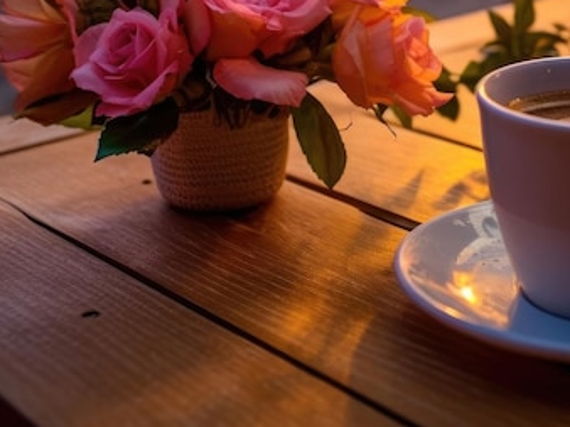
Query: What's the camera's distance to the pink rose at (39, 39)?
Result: 750 millimeters
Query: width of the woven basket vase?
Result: 60 millimeters
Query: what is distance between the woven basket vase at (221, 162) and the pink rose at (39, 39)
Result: 98 millimeters
